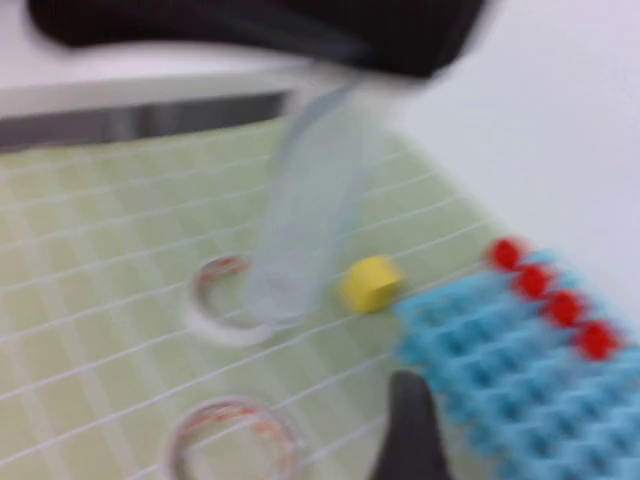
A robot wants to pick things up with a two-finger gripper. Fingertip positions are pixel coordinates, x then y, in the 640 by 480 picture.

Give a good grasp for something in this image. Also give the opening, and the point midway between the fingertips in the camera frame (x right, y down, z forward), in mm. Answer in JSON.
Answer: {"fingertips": [[341, 318], [405, 284]], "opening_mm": 87, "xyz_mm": [58, 50, 561]}

